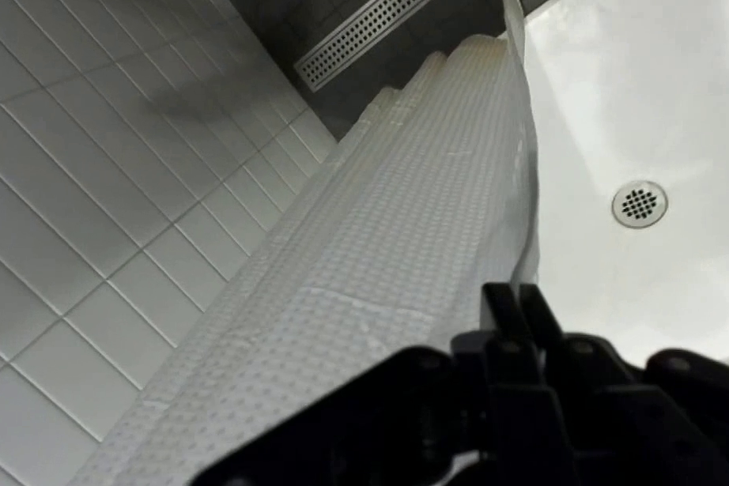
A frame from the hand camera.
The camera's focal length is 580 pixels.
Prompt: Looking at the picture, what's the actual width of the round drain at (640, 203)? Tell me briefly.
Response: Best guess: 0.12 meters.

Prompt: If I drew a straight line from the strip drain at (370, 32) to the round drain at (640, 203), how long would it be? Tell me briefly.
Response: About 0.69 meters apart.

